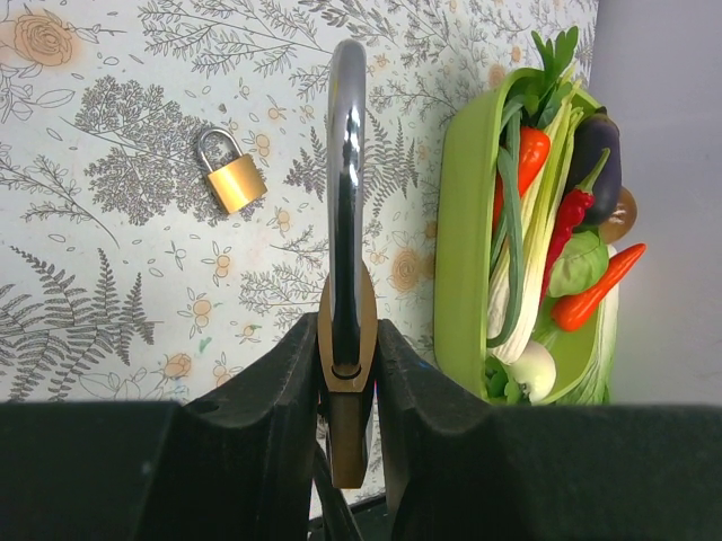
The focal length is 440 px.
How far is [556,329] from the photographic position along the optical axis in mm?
588

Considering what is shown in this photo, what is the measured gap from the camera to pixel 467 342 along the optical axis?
0.43m

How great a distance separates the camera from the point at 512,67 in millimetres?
542

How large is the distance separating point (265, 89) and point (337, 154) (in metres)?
0.28

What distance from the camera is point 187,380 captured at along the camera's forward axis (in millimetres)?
316

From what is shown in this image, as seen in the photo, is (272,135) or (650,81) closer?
(272,135)

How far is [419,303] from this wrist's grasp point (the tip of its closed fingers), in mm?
328

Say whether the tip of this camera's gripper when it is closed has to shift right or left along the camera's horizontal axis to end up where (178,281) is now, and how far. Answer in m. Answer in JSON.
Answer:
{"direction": "left", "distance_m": 0.118}

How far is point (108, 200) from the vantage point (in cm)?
27.2

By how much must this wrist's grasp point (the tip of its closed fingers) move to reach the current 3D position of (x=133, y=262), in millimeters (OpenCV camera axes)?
(-140, -26, 135)

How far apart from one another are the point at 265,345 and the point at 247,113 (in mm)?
178

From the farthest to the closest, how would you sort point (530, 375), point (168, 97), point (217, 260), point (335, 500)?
point (530, 375) > point (217, 260) > point (168, 97) > point (335, 500)

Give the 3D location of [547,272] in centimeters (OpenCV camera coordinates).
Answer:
(22.1, -0.3, 49.8)

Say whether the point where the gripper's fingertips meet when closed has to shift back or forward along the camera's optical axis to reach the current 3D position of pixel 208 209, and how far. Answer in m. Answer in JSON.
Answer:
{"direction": "forward", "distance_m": 0.164}

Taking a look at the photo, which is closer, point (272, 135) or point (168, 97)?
point (168, 97)

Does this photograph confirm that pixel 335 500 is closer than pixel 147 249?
Yes

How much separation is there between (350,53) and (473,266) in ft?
1.13

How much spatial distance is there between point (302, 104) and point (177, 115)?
10.3 centimetres

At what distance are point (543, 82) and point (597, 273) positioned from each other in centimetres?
23.9

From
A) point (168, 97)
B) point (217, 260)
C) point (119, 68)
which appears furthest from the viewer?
point (217, 260)

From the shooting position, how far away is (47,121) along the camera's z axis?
0.25m

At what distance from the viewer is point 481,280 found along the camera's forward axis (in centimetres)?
40.5

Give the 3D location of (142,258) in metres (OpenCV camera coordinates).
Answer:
(-0.137, -0.010, 0.288)

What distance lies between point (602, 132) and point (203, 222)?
0.44 metres

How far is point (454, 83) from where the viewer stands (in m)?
0.47

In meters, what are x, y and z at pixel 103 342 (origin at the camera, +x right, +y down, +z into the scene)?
(-0.158, 0.043, 0.278)

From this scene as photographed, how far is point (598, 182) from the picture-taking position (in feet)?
1.52
